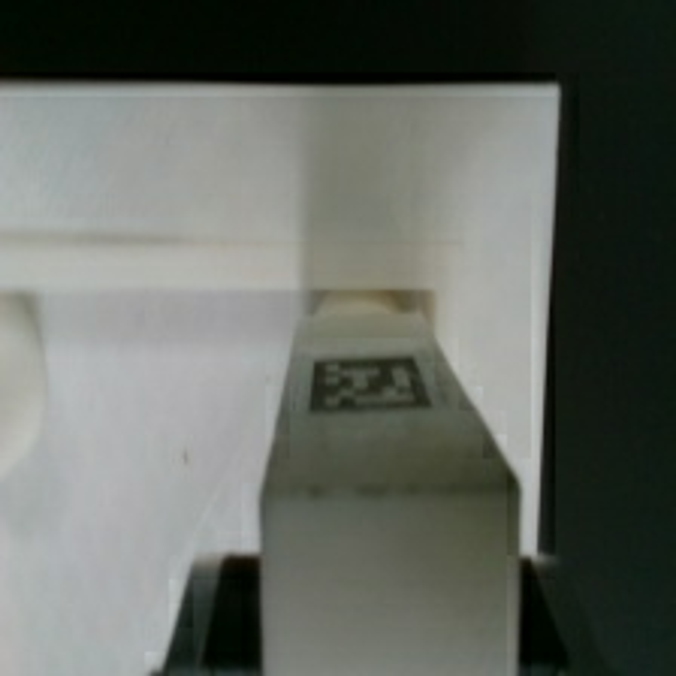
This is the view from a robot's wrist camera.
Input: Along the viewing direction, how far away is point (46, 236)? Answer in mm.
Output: 137 mm.
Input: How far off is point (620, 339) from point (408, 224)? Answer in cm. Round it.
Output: That's roughly 7 cm.
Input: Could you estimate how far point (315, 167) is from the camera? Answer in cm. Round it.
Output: Roughly 13 cm from the viewpoint.
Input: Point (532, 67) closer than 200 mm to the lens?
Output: yep
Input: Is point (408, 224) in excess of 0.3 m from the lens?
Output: nope
